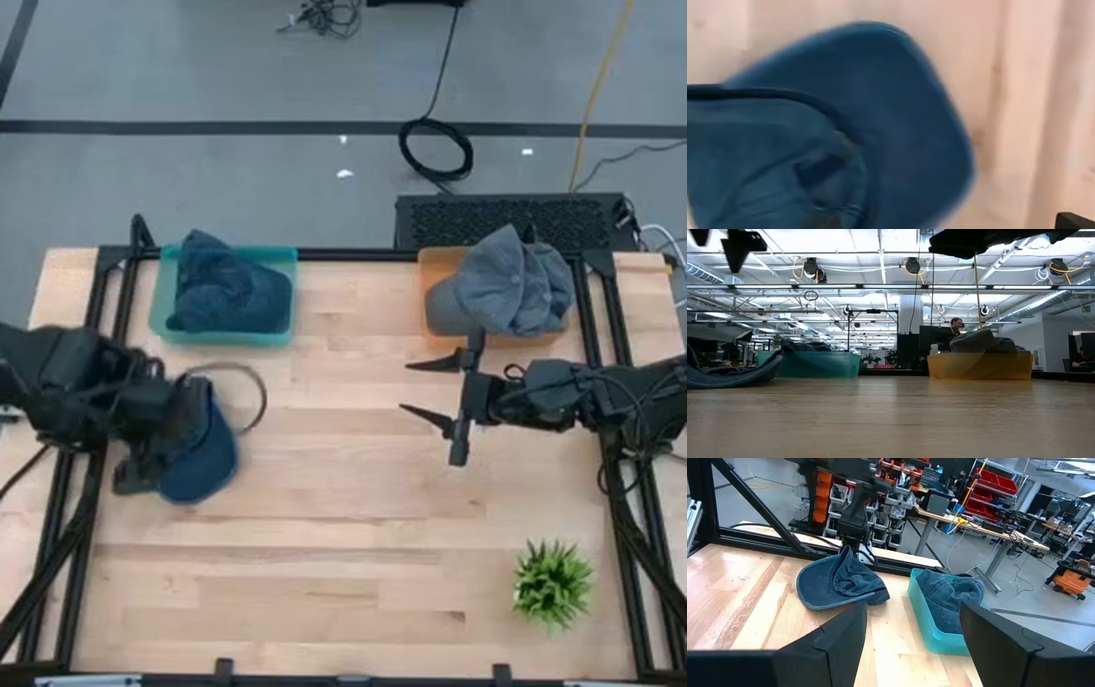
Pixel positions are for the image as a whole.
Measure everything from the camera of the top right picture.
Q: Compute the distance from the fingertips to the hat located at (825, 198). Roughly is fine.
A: Approx. 19cm
